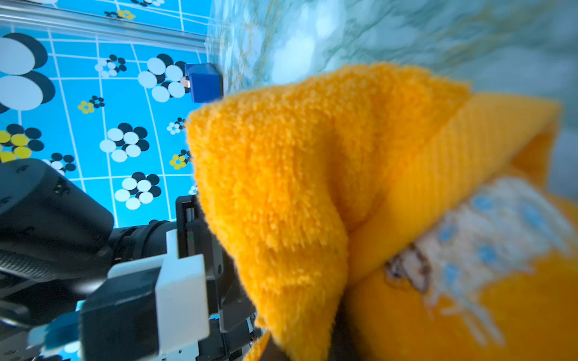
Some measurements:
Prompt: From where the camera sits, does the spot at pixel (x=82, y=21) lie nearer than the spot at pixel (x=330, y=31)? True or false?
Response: False

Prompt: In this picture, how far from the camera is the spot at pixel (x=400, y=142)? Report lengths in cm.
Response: 5 cm

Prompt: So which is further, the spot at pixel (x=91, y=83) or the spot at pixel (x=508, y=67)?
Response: The spot at pixel (x=91, y=83)

